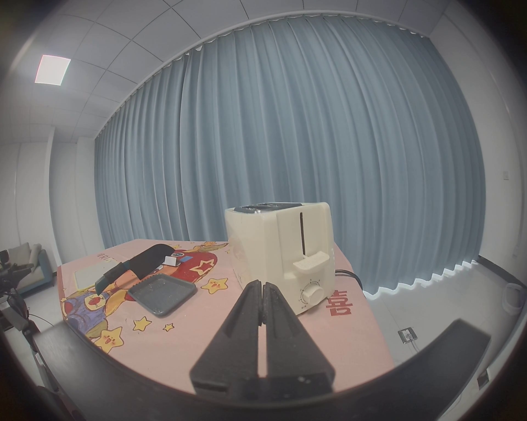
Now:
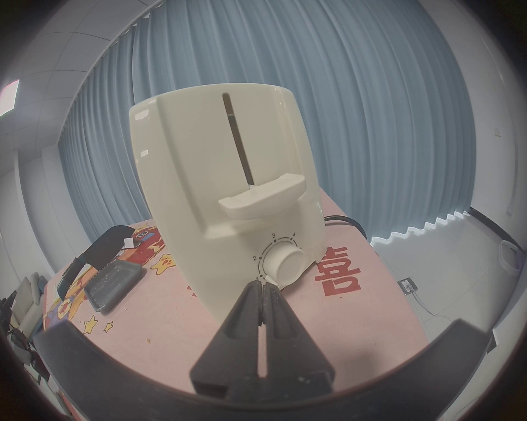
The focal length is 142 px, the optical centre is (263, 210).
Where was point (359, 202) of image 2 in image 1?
[369, 253]
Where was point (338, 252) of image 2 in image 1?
[341, 293]
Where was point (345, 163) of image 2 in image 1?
[359, 217]
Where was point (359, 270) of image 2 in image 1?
[352, 304]
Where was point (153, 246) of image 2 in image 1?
[196, 269]
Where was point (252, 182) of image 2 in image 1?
[304, 254]
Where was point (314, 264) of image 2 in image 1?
[326, 298]
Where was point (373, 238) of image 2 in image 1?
[380, 288]
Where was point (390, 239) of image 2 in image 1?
[397, 290]
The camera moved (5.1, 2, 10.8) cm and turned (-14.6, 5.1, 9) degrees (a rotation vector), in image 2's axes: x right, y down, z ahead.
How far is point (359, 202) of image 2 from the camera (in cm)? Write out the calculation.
Match in image 1: (369, 253)
Lens distortion: too large to triangulate
Depth by eye ≈ 94.0 cm
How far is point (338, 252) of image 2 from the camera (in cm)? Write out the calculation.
Match in image 1: (341, 293)
Lens distortion: too large to triangulate
Depth by eye ≈ 14.2 cm
